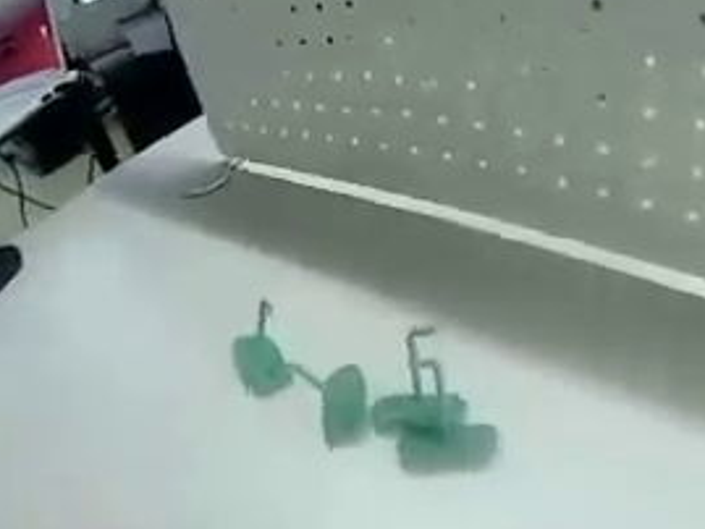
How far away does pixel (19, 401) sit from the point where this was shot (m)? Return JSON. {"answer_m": 0.322}
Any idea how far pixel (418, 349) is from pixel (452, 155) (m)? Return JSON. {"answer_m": 0.126}
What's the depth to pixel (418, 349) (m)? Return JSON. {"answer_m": 0.287}
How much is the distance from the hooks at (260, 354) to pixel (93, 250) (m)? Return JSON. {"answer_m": 0.260}
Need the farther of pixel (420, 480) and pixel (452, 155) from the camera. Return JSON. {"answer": "pixel (452, 155)"}
